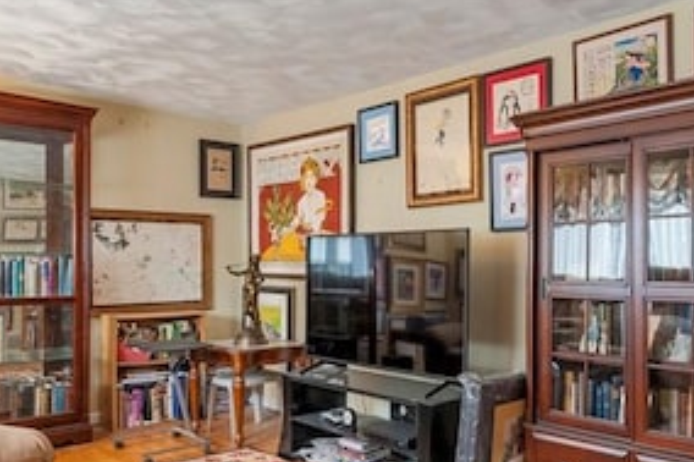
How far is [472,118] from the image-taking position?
3527 millimetres

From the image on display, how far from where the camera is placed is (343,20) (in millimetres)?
3121

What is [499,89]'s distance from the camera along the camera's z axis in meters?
3.40

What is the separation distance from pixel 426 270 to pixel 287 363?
1.38 m

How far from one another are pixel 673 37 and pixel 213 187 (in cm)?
343

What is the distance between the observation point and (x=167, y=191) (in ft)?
16.5

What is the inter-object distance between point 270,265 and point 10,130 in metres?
1.74

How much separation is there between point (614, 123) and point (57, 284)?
333 centimetres

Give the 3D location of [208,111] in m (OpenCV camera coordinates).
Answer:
(-0.91, -0.81, 4.97)

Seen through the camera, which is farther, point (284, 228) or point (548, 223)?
point (284, 228)

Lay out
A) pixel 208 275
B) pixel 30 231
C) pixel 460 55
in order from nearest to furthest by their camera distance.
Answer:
1. pixel 460 55
2. pixel 30 231
3. pixel 208 275

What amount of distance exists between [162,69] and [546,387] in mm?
2714

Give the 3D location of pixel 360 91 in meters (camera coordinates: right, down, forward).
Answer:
(0.11, -0.85, 4.29)

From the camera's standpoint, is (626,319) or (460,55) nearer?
(626,319)

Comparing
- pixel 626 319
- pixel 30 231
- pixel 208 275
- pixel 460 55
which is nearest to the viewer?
pixel 626 319

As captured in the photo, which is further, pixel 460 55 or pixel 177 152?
pixel 177 152

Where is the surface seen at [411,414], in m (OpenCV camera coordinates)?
(0.33, 0.91, 3.30)

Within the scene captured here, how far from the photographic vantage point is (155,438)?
14.0 feet

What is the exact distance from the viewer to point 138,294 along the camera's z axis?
4860 millimetres

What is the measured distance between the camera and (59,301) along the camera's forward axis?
4301 millimetres

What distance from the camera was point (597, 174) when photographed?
8.60 ft

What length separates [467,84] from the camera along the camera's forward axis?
3556mm

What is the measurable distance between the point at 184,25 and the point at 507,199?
5.59 feet
